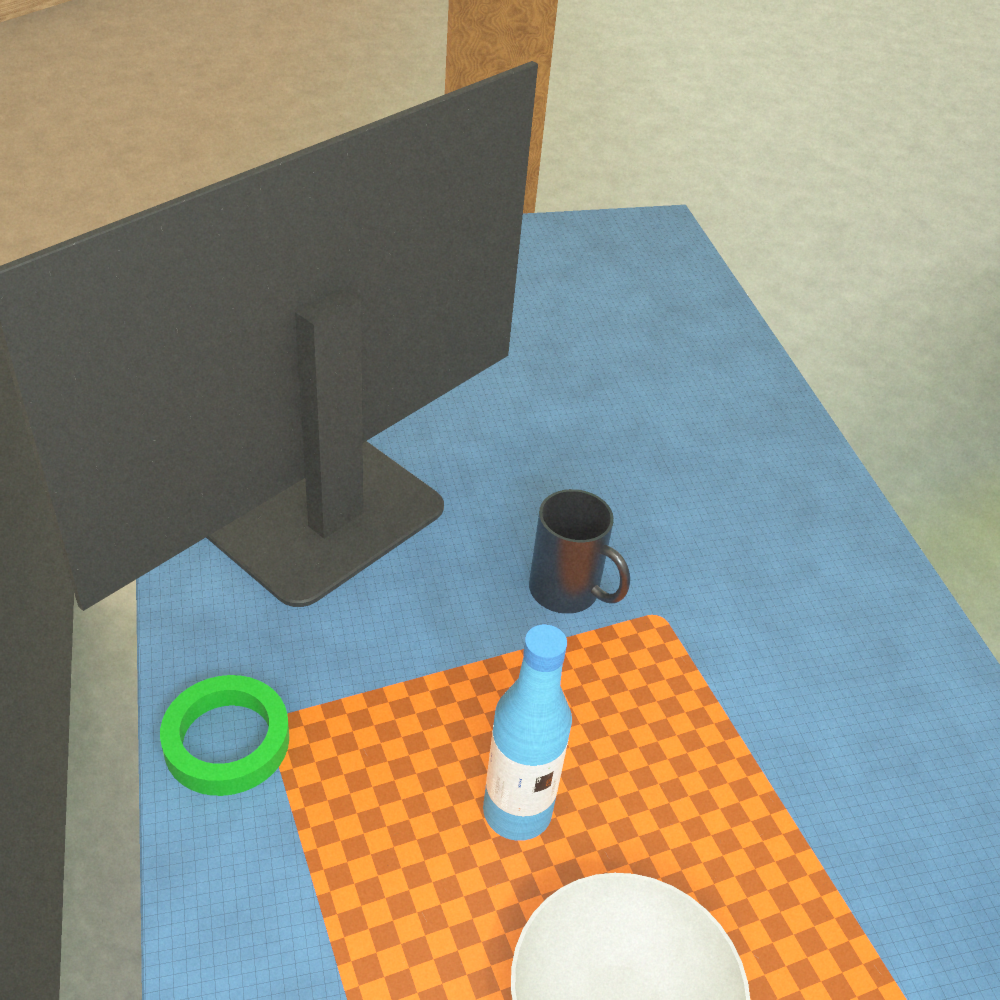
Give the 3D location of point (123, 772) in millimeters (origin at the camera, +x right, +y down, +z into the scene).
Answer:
(-572, 414, 1689)

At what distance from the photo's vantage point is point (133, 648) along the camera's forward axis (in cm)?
185.5

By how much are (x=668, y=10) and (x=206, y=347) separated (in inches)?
145.18

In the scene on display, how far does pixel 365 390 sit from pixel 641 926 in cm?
56.5

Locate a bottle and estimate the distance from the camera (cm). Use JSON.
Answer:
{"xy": [529, 741], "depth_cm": 83.7}

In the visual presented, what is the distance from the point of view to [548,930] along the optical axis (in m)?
0.850

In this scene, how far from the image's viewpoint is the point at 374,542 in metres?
1.157

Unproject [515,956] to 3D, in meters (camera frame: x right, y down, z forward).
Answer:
(0.011, 0.333, 0.811)

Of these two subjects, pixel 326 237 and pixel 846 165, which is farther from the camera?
pixel 846 165

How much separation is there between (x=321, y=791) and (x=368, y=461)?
412 mm

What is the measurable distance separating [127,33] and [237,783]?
331.9 cm

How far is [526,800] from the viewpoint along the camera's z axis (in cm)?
89.1

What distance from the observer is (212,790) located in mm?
939

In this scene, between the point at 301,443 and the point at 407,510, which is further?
the point at 407,510

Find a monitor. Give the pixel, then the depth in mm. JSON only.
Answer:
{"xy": [272, 347], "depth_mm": 982}

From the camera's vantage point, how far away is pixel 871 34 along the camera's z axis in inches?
160.53

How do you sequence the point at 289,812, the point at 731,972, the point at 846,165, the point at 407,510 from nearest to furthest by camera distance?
the point at 731,972 < the point at 289,812 < the point at 407,510 < the point at 846,165

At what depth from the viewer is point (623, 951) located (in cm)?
86.9

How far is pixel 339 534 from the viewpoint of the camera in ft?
3.808
